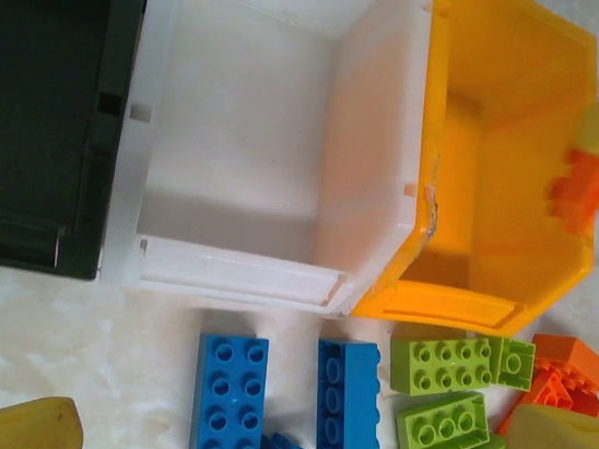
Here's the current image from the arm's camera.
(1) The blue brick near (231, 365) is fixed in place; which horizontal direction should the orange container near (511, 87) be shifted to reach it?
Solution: Left
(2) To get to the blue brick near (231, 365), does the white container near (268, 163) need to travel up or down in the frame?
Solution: Down
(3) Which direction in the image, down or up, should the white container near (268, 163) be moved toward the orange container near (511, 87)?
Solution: Up
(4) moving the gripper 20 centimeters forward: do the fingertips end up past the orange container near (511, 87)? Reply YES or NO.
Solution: NO
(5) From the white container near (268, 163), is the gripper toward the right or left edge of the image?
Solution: Right
